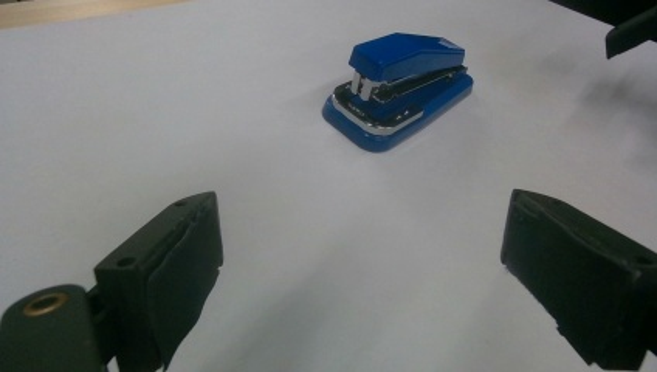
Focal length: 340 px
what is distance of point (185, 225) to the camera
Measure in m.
0.077 meters
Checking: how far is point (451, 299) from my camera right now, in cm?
16.1 centimeters
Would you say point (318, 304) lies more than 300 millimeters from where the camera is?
No
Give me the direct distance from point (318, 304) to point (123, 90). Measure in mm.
195 millimeters
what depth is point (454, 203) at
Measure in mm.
202 millimeters
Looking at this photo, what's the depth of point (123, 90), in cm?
22.7 centimeters
